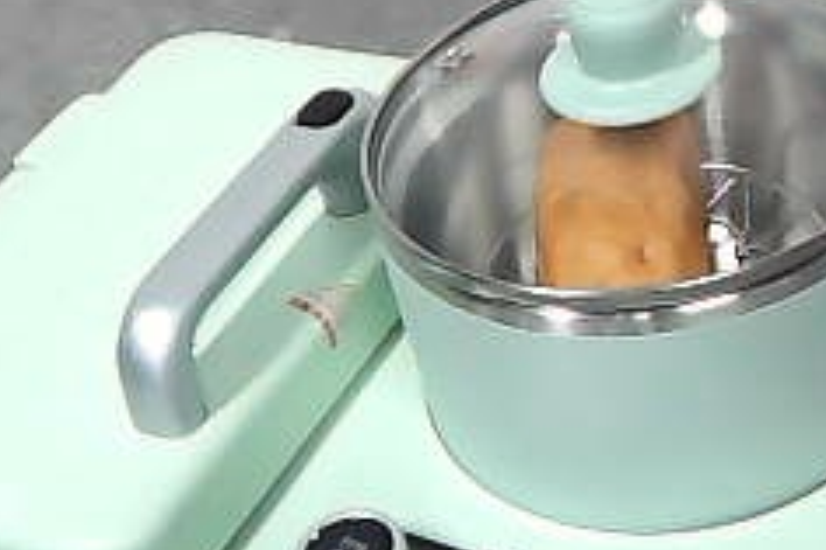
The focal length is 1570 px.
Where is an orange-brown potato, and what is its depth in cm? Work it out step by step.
Position in the image: (617, 187)
Opposite edges: (538, 206), (702, 197)
Size in pixels = √((702 − 538)² + (206 − 197)²) = 164 px
Actual size ≈ 4.5 cm
Distance from the camera = focal length × actual size / size in pixels = 1570 × 4.5 / 164 = 43.1 cm
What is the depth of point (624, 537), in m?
0.458
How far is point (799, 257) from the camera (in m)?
0.391
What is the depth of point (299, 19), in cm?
80.8
